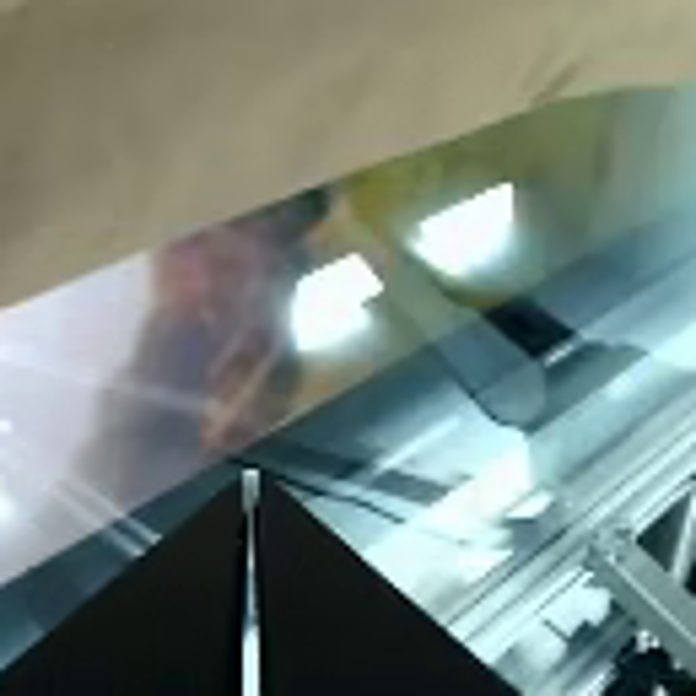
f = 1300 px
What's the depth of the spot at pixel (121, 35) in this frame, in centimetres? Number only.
31.5
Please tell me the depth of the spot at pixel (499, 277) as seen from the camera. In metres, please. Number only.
0.529
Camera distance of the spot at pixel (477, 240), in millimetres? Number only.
502
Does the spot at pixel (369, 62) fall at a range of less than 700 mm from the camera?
Yes
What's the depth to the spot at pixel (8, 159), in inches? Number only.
12.0
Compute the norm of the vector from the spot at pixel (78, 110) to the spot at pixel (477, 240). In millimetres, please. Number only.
221
